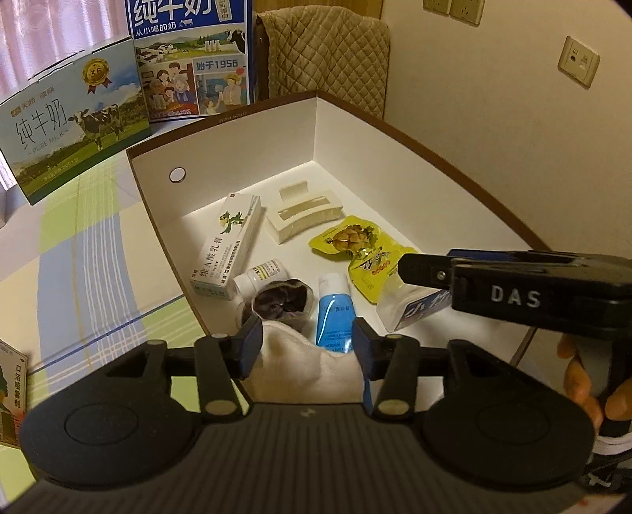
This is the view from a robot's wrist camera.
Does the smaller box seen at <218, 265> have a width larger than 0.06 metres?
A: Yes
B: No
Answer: B
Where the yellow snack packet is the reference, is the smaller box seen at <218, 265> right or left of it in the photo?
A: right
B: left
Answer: B
